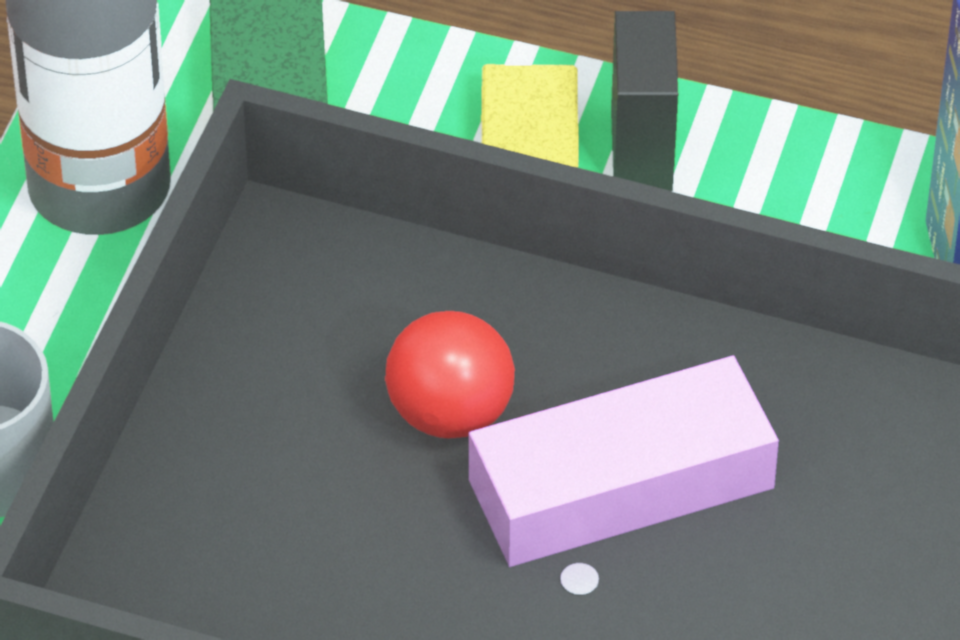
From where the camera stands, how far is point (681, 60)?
147.39 inches

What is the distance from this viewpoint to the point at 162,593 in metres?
2.446

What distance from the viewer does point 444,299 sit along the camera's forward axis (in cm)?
258.5

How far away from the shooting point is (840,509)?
2.486 metres

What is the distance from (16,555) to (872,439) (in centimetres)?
50.5

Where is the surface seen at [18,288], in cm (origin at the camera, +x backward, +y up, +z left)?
(-259.3, 1.9, 27.6)

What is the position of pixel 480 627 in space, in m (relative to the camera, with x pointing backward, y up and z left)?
(-2.432, -0.172, 0.000)

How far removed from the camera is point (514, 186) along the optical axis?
2.566 metres

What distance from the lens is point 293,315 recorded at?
257.7cm

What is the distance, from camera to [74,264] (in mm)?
2606

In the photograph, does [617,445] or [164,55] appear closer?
[617,445]

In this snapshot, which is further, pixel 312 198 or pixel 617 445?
pixel 312 198

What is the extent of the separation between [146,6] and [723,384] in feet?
1.304

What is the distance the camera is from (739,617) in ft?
7.996

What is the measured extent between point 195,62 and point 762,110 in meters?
0.355

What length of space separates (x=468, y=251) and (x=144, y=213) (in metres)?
0.198
